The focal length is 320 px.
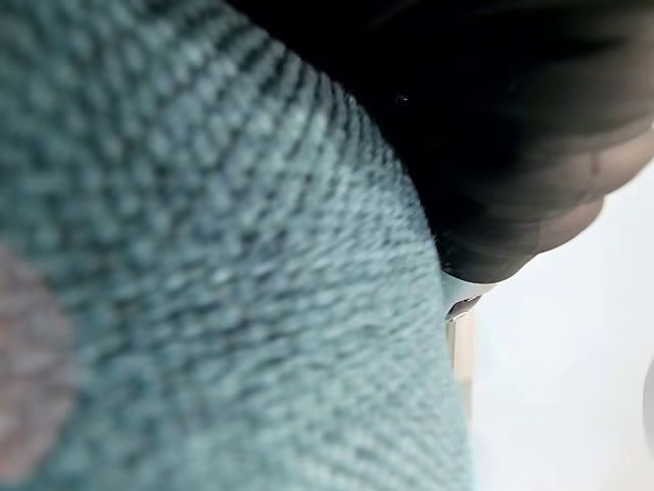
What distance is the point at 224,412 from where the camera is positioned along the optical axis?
0.064 meters

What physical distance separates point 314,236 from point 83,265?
59 millimetres

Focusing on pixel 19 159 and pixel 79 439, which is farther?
pixel 19 159

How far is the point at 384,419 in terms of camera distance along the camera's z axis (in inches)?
2.05

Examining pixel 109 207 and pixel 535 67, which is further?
pixel 109 207

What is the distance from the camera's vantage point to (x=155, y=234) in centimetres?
8.9

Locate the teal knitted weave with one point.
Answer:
[203,286]

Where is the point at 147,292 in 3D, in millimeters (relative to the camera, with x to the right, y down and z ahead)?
(-51, 8, 88)

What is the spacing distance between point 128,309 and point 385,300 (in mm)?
68

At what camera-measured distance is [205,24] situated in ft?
0.141

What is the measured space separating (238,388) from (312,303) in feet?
0.082

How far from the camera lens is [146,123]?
3.48 inches

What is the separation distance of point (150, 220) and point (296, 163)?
2.06 inches

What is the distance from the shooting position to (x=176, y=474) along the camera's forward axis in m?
0.058

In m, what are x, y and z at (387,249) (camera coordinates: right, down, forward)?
(0.012, -0.003, 0.072)

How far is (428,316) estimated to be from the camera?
0.074 metres

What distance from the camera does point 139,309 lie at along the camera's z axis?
0.086m
